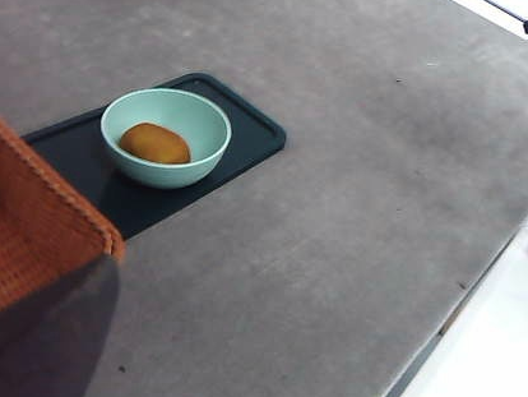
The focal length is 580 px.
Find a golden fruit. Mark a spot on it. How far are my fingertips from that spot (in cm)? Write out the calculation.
Where the fingertips would meet: at (339, 267), depth ≈ 12.3 cm
Golden fruit: at (156, 144), depth ≈ 54.9 cm
Forward = object depth − fingertip depth = 54.9 − 12.3 = 42.6 cm
Right of the fingertips ≈ -17.0 cm
Down from the fingertips ≈ -1.4 cm
Distance = √(forward² + right² + down²) = √(42.6² + (-17.0)² + (-1.4)²) = 45.9 cm
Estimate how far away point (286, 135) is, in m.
0.688
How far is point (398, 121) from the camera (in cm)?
77.1
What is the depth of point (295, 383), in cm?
45.4
